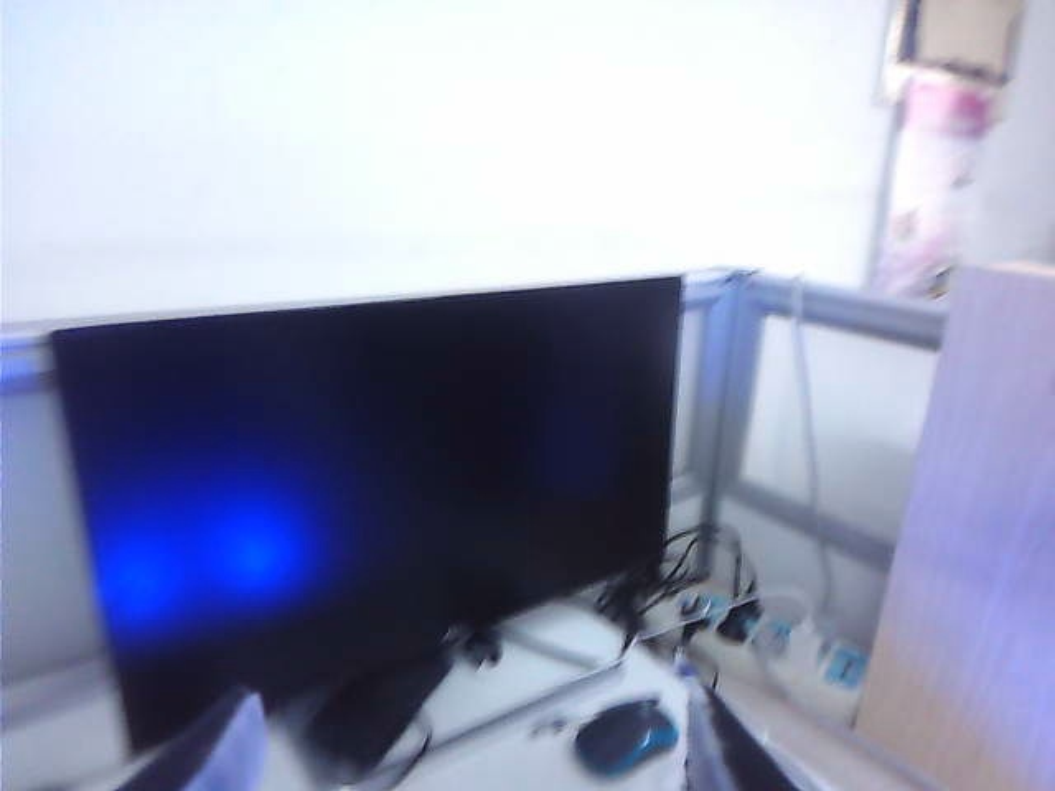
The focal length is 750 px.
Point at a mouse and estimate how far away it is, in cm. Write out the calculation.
Location: (628, 734)
Endpoints: (581, 759), (664, 715)
Size in pixels = √((664 − 581)² + (759 − 715)²) = 94 px
Actual size ≈ 8.5 cm
Distance from the camera = focal length × actual size ÷ size in pixels = 750 × 8.5 ÷ 94 = 67.8 cm
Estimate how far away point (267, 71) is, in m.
0.611
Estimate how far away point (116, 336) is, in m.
0.471
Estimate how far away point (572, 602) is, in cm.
90.6
